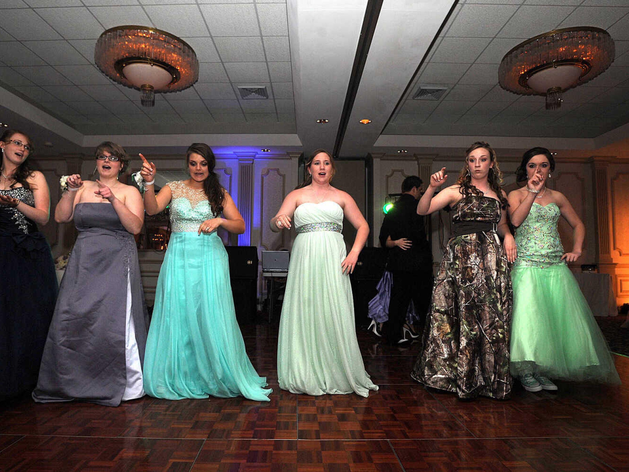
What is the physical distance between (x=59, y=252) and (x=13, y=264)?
21.7ft

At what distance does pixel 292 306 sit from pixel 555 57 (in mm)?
3407

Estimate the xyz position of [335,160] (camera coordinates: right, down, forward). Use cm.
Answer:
(44, -161, 885)

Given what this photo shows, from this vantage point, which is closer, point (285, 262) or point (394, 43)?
point (394, 43)

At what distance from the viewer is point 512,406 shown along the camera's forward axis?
102 inches

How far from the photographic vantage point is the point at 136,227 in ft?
8.51

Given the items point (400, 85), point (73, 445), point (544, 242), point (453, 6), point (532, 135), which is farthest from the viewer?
point (532, 135)

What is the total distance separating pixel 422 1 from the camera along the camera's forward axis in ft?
11.8

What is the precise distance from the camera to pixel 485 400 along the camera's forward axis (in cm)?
271

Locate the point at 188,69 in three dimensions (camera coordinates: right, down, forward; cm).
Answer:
(-126, -167, 407)

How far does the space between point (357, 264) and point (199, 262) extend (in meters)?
4.05

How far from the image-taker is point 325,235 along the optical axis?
2853mm

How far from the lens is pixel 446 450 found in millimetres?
1928

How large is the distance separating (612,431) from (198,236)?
8.40ft

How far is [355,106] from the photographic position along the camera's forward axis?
230 inches

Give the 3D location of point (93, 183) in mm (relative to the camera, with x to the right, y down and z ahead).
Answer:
(-1467, -350, 2672)

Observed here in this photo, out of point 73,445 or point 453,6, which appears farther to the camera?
point 453,6

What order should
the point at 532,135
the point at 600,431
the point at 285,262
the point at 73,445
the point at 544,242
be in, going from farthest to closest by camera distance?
the point at 532,135, the point at 285,262, the point at 544,242, the point at 600,431, the point at 73,445

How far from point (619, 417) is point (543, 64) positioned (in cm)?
315

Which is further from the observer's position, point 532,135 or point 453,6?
point 532,135

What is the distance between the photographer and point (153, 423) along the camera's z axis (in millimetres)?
2117

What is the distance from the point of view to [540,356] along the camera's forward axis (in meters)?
2.78

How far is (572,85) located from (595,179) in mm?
5007
